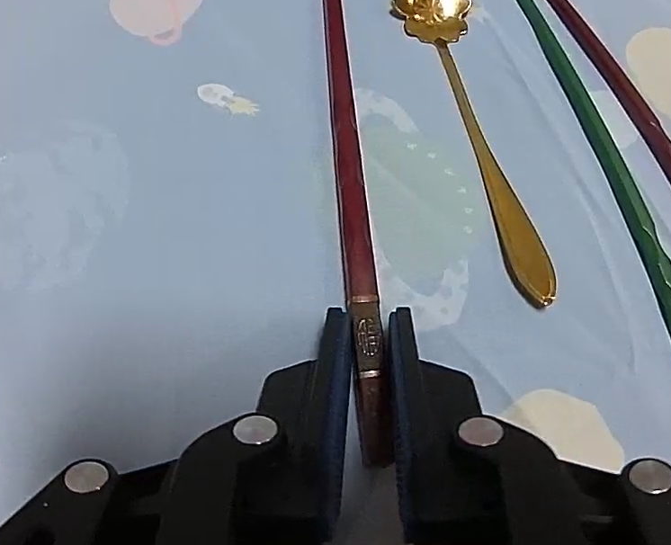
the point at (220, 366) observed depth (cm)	12.7
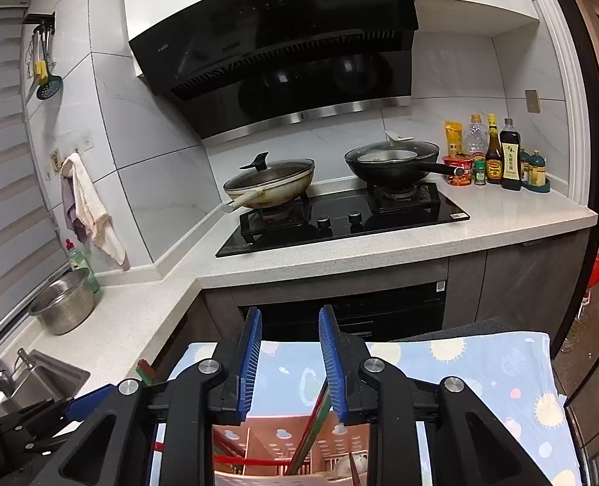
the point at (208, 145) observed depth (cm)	108.2
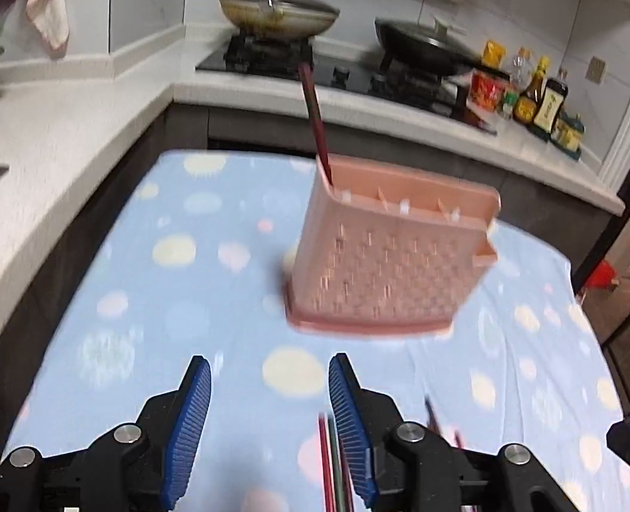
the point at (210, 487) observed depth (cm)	21.1
